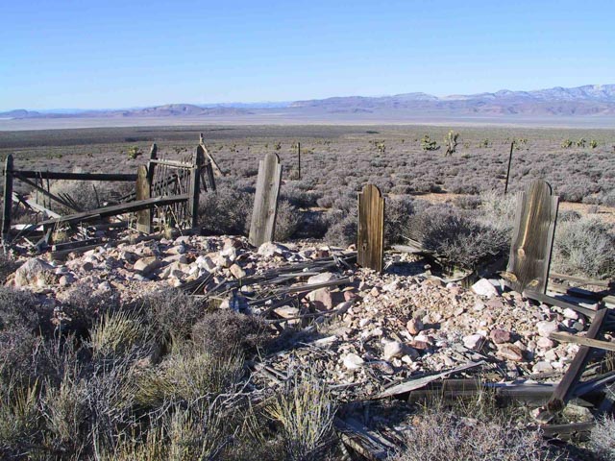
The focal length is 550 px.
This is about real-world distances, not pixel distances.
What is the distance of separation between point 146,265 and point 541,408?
4.95 meters

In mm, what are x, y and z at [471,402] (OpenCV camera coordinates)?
(1168, 1229, 3914)

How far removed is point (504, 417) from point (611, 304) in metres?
3.25

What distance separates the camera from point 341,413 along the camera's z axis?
391cm

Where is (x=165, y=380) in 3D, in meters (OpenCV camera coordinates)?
(-1.06, 1.13, 4.12)

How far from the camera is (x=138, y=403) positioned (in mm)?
3861

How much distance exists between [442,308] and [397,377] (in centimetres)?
156

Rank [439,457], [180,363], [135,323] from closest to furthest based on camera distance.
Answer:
[439,457], [180,363], [135,323]

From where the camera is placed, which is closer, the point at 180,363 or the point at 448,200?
the point at 180,363

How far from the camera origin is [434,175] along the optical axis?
24.8 metres

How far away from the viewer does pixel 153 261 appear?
7.16 metres

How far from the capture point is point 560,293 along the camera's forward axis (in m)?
6.71

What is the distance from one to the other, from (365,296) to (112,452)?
3436 millimetres

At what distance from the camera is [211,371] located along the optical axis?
416 centimetres

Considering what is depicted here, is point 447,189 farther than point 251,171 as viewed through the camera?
No

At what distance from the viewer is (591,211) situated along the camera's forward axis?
14.9m

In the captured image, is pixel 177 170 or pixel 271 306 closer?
pixel 271 306

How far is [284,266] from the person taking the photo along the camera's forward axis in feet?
23.1

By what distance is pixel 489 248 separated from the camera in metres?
7.77

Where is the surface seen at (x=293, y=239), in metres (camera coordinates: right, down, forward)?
(-0.27, 0.18, 10.55)

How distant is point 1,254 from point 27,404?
15.4 feet

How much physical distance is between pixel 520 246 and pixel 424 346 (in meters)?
2.26

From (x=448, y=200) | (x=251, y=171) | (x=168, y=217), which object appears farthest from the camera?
(x=251, y=171)
